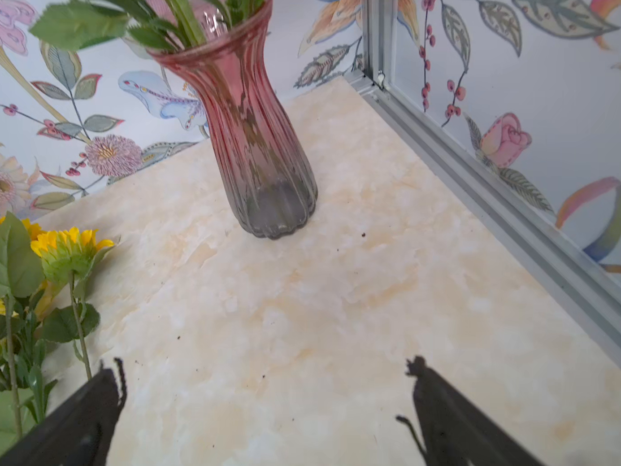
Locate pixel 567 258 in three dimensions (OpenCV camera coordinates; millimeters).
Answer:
(248, 22, 340)

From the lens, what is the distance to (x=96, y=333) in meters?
0.322

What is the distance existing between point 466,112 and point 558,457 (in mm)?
334

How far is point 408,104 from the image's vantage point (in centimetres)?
48.0

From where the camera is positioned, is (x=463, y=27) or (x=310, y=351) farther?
(x=463, y=27)

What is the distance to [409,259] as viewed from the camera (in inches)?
12.39

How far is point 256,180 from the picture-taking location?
11.30 inches

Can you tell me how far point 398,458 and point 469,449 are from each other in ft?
0.618

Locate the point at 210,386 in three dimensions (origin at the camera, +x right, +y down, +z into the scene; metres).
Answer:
(-0.095, 0.134, 0.277)

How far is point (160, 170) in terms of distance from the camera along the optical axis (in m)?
0.463

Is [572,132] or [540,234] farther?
[540,234]

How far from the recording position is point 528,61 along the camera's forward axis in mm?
308

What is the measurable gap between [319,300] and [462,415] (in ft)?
0.746

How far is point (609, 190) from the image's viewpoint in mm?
297

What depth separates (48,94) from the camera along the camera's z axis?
1.189 feet

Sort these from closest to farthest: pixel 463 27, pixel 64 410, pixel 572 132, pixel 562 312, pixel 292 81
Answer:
pixel 64 410 < pixel 562 312 < pixel 572 132 < pixel 463 27 < pixel 292 81

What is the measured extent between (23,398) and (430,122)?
59.4 cm

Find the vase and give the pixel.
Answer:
(258, 147)
